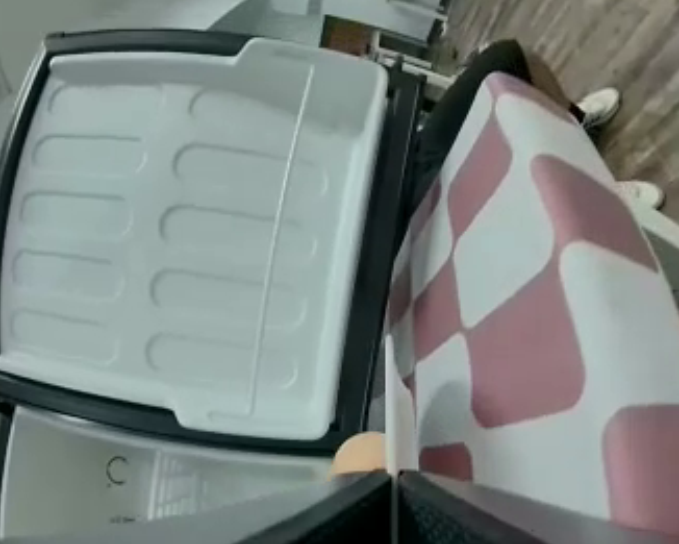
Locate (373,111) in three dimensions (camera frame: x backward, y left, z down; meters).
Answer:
(-0.265, -0.026, -0.140)

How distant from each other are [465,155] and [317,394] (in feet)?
0.809

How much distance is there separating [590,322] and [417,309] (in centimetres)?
19.2

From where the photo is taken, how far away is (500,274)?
161mm

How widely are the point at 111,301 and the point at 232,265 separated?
5.05 inches

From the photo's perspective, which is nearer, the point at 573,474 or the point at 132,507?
the point at 573,474

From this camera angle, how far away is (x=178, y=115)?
29.8 cm

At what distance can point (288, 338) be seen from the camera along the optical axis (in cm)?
30.0

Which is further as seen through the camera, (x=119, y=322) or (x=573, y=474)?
(x=119, y=322)

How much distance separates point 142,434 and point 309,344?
19.9cm

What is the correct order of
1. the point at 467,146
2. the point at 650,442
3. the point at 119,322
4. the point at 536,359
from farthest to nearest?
1. the point at 119,322
2. the point at 467,146
3. the point at 536,359
4. the point at 650,442

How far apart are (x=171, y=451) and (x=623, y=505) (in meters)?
0.416

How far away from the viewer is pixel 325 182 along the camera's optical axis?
1.016ft

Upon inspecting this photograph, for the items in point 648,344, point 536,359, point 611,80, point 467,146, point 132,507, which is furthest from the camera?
point 611,80

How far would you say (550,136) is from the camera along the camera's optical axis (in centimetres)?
16.4

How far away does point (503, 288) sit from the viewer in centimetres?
15.7

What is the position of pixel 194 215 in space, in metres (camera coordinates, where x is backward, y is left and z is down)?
(-0.299, 0.137, -0.055)

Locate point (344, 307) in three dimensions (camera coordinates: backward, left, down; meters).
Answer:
(-0.253, -0.004, 0.028)

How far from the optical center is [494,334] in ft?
0.507

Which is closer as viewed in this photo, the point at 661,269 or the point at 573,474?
the point at 573,474

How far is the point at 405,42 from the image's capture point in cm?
349.9

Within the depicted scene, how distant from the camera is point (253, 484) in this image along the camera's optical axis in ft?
1.520

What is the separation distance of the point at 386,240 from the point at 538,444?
8.96 inches
